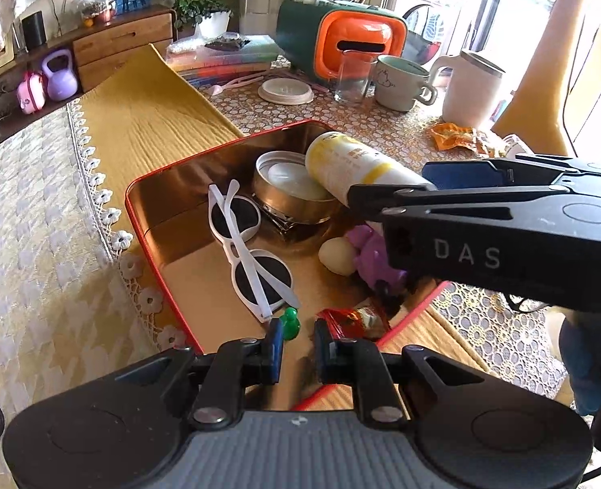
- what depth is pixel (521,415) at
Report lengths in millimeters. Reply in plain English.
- Pixel (521,415) lies at roughly 47 millimeters from the camera.
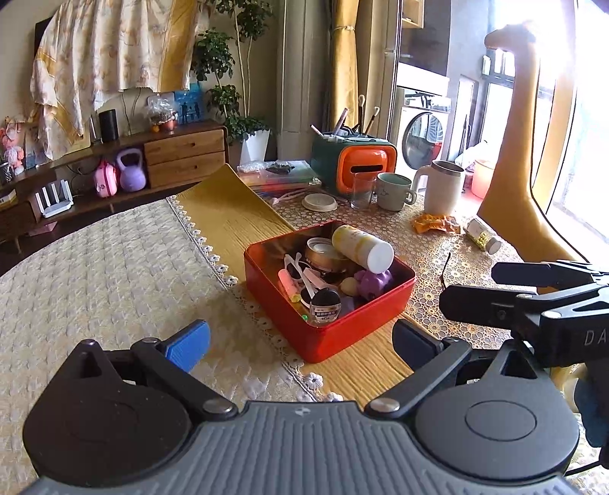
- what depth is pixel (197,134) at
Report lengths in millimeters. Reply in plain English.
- Pixel (197,134) lies at roughly 1536 millimeters from the camera.
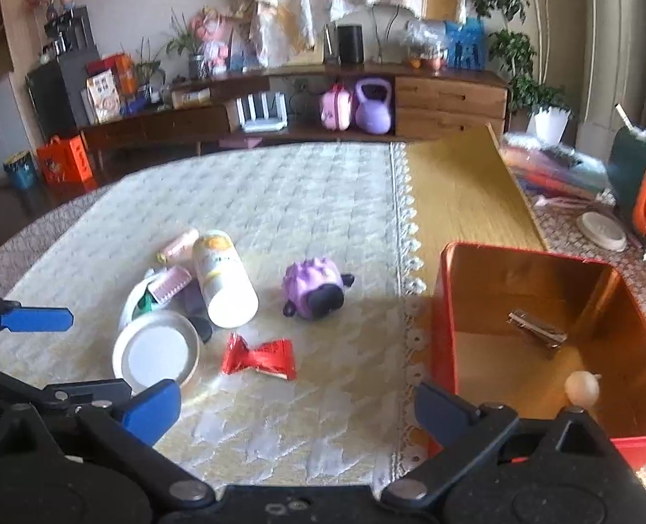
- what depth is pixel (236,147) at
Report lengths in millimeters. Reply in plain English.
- Pixel (236,147) lies at roughly 2112 millimeters from the camera.
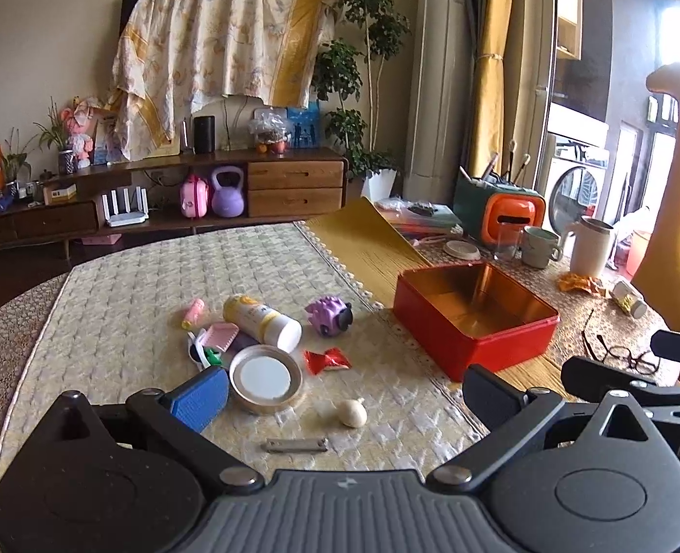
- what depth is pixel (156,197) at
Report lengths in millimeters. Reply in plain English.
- Pixel (156,197) lies at roughly 1934 millimeters from the camera.
